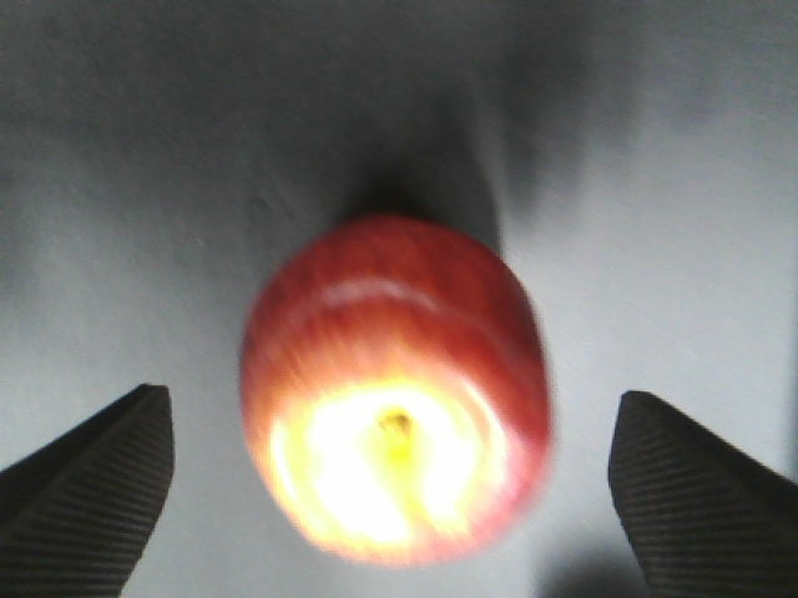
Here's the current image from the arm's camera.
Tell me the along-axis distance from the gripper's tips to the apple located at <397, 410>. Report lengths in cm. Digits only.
0.6
